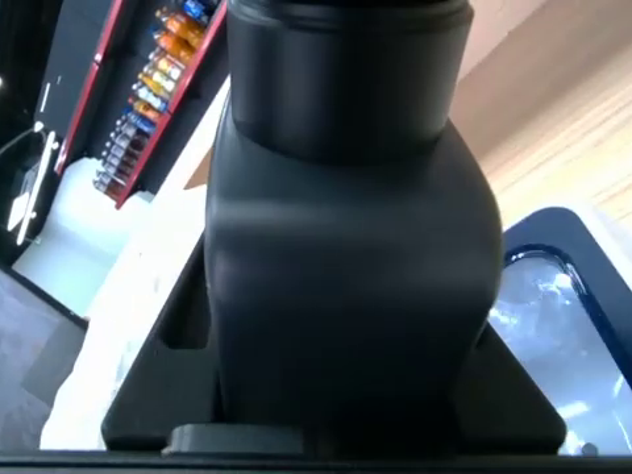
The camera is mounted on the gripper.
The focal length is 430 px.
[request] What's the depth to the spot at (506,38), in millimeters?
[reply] ~395 millimeters.
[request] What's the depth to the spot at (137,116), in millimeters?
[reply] ~2077 millimeters.
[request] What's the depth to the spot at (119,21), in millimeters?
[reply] ~1843 millimeters.
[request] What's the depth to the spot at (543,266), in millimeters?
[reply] ~142 millimeters.
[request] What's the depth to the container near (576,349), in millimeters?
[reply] ~124 millimeters.
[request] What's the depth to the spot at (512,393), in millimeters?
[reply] ~78 millimeters.
